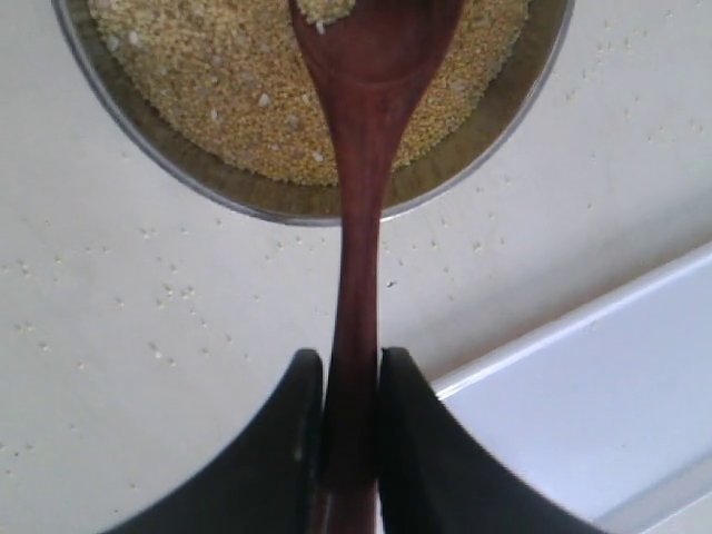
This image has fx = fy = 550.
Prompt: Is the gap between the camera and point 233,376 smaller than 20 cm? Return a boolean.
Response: false

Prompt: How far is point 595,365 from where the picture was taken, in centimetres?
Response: 31.3 cm

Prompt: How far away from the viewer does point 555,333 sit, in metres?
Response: 0.287 m

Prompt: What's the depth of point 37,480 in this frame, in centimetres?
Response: 23.2 cm

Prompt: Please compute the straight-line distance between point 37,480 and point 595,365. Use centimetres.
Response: 28.3 cm

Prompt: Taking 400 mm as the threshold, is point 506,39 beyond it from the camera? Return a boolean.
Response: false

